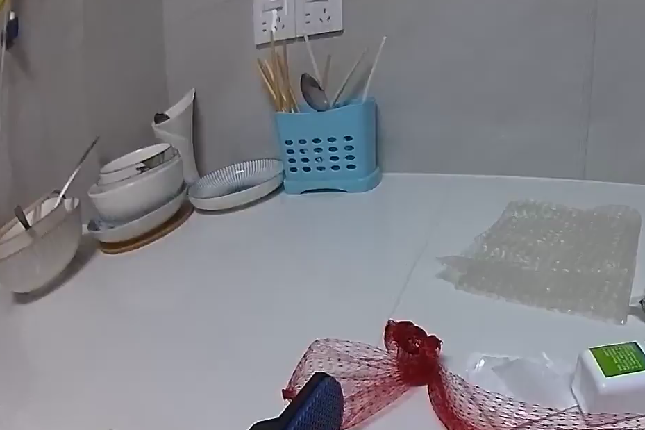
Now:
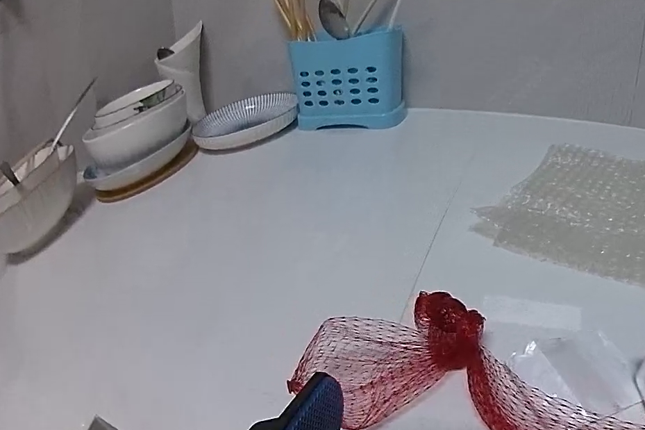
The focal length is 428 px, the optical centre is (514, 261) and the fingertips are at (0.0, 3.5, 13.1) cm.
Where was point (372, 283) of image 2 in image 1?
[351, 318]
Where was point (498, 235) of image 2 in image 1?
[459, 280]
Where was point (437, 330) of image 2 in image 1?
[403, 352]
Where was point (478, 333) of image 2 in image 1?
[437, 353]
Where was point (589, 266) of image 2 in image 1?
[536, 301]
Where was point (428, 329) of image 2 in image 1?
[395, 351]
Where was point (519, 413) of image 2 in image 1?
[473, 415]
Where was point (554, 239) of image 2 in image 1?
[507, 281]
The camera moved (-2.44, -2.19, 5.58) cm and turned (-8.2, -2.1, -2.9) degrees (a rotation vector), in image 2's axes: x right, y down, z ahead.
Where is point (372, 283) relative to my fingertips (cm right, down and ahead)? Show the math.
Match in image 1: (351, 318)
Lens distortion: too large to triangulate
Depth by eye ≈ 30.0 cm
Right of the camera ≈ -10.4 cm
Down from the camera ≈ 1.6 cm
From the fingertips = (right, down, depth) − fingertips = (-10.4, 1.6, 30.0) − (0.0, 3.5, 13.1) = (-10.4, -1.9, 16.9) cm
Between the fingers? no
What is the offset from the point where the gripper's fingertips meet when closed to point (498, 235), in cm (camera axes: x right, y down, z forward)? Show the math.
Match in image 1: (459, 280)
Lens distortion: small
Corrected for the turn = (459, 280) rotated by (8.2, 2.1, 2.9) degrees = (475, 216)
Disparity in x = 475 − 498 = -23 px
Pixels from centre = 475 − 514 = -39 px
Depth = (focal length × move right − pixels from centre × move ahead) / disparity = (428 × (-2.44) − (-39) × 5.58) / (-23) = (-1044.32 − (-217.62)) / (-23) = -826.7 / (-23) = 35.9 cm
Right of the camera = (x − centre x) × depth / focal length = (498 − 514) × 35.9 / 428 = -1.3 cm
Down from the camera = (y − centre y) × depth / focal length = (235 − 261) × 35.9 / 428 = -2.2 cm
From the fingertips = (right, down, depth) − fingertips = (-1.3, -2.2, 35.9) − (0.0, 3.5, 13.1) = (-1.3, -5.7, 22.8) cm
Between the fingers? no
